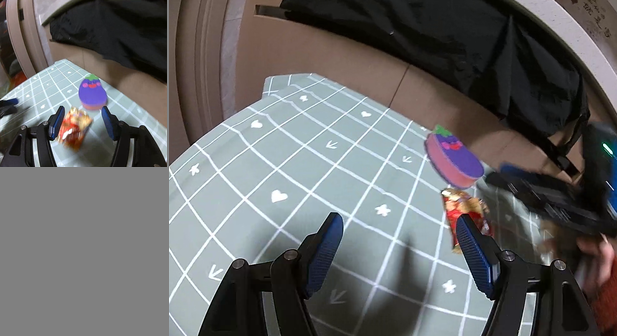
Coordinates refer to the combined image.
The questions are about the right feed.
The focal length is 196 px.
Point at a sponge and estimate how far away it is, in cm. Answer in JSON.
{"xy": [452, 161], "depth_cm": 26.0}
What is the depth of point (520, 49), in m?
0.223
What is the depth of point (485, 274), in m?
0.067
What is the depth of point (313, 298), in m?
0.110
